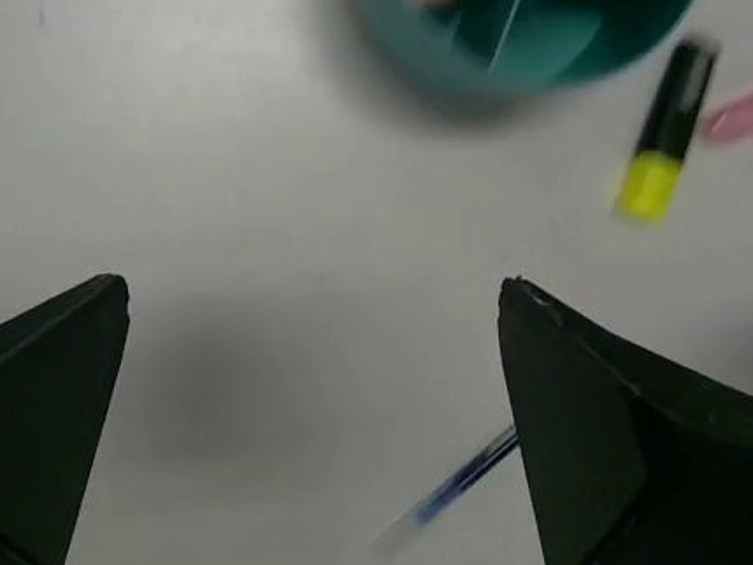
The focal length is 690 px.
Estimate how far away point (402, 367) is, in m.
0.377
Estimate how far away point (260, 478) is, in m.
0.369
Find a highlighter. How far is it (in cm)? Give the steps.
Pixel: (673, 118)
Opposite edges: (637, 219), (702, 37)
Size in the image = sqrt((702 - 637)**2 + (219 - 37)**2) = 193 px
True size ~ 10.7 cm
Depth = focal length * true size / size in the image = 690 * 10.7 / 193 = 38.3 cm
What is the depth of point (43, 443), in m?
0.108
